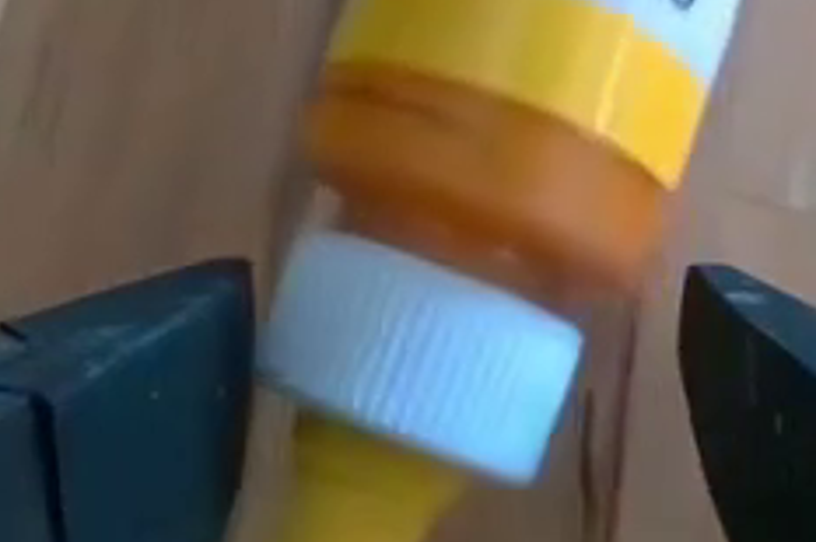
- Which of the white cap @ (404, 344) or the bottle @ (530, 43) survives longer if the picture is cropped upward from its bottom?
- the bottle
- Is pulling the white cap @ (404, 344) to the right in the photo a way to move it away from the bottle @ (530, 43)?
- no
